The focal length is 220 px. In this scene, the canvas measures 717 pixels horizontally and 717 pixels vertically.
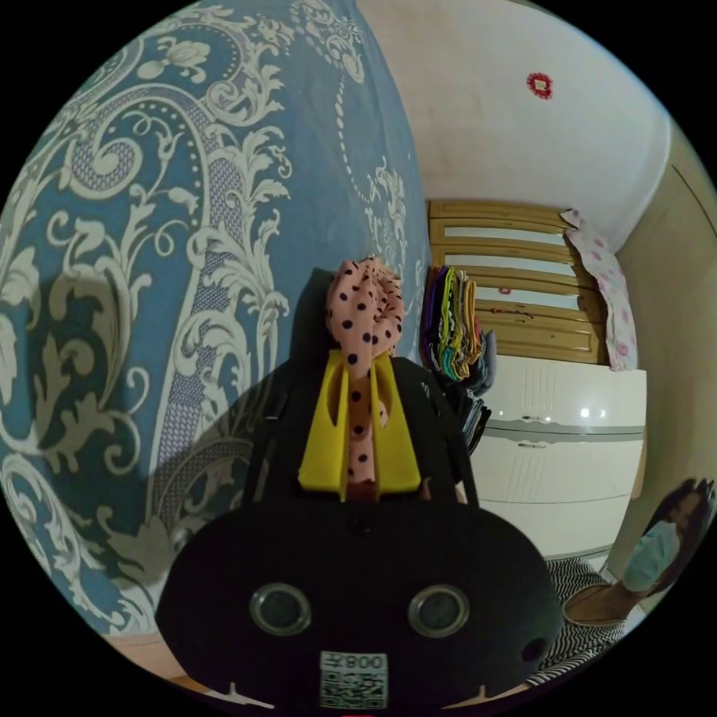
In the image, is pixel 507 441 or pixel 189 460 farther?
pixel 507 441

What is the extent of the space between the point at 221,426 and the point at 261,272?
10.7 centimetres

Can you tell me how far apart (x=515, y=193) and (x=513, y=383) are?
2.23 metres

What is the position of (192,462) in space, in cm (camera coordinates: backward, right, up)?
(-9.7, -9.6, -6.0)

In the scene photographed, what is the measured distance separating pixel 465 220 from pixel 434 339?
7.084ft

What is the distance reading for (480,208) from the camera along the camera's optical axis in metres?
2.01

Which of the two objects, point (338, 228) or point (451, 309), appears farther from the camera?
point (451, 309)

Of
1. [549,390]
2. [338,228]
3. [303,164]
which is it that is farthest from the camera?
[549,390]

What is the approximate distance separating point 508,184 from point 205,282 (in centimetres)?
305.7

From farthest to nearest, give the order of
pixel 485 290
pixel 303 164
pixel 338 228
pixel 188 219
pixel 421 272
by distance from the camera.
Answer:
pixel 485 290
pixel 421 272
pixel 338 228
pixel 303 164
pixel 188 219

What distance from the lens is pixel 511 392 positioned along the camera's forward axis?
4.887ft

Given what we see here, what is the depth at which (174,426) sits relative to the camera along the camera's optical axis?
0.09m

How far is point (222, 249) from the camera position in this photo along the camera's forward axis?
108 mm

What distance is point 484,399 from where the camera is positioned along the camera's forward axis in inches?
61.53

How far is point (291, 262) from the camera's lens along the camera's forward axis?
167 mm

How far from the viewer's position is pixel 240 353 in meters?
0.13

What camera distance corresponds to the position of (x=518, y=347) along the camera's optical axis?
1.60 meters

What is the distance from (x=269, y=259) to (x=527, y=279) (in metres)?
2.43

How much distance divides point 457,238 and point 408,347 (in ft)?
6.95

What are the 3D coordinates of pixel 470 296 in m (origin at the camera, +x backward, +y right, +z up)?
(-0.845, 0.478, 0.266)

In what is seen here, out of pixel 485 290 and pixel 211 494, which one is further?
pixel 485 290

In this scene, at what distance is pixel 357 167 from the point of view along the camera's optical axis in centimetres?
24.3

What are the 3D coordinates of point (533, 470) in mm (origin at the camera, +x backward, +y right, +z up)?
(-1274, 1391, -894)
